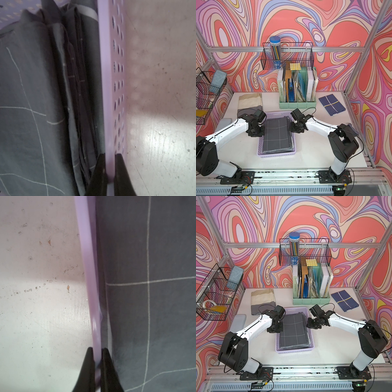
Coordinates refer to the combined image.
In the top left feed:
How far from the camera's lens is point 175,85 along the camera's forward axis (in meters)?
0.108

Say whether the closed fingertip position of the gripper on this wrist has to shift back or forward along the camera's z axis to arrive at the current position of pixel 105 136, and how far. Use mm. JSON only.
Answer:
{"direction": "back", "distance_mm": 18}

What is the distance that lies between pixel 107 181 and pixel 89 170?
5.5 centimetres

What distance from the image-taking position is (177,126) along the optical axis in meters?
0.113

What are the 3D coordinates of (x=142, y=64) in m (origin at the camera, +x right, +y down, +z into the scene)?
(0.052, -0.036, 0.121)

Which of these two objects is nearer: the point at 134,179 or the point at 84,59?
the point at 84,59

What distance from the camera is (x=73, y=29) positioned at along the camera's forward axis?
0.332 ft

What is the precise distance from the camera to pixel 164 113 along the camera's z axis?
118 millimetres

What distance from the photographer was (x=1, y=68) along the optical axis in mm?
144

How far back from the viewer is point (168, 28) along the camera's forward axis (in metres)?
0.103

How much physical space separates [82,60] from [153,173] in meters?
0.159

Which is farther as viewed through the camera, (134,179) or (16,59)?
(134,179)

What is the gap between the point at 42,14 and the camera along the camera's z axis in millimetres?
99

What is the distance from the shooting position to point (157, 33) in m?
0.108

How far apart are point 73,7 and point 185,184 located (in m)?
0.217

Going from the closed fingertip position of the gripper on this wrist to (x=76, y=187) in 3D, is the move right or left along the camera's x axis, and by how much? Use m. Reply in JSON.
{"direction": "left", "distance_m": 0.037}

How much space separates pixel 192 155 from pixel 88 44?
160mm

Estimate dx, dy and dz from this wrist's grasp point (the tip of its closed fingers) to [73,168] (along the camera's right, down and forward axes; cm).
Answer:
(-3.8, 1.7, 2.3)

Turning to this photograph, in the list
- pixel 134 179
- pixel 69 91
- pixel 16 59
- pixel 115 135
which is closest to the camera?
pixel 115 135

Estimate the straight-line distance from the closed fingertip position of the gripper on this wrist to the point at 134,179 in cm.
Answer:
9.3

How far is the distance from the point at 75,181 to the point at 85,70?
0.111 m

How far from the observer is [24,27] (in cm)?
9.3

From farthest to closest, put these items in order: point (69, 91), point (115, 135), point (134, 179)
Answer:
1. point (134, 179)
2. point (69, 91)
3. point (115, 135)

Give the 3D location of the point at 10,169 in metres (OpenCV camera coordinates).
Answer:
(-0.123, 0.096, 0.177)

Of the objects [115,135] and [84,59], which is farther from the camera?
[84,59]

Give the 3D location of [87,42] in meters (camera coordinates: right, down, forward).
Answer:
(-0.009, -0.051, 0.112)

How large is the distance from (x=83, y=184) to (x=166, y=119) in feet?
0.374
